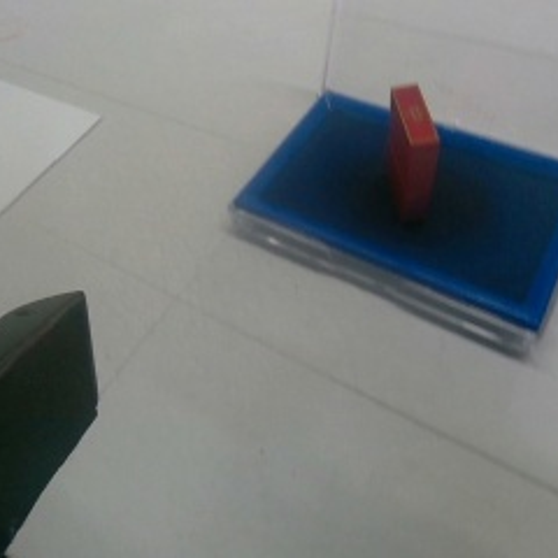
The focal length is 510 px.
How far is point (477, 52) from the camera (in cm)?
28.3
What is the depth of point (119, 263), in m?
0.232
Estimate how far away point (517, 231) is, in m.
0.201
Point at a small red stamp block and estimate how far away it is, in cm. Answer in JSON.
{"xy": [415, 142], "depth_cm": 17.7}
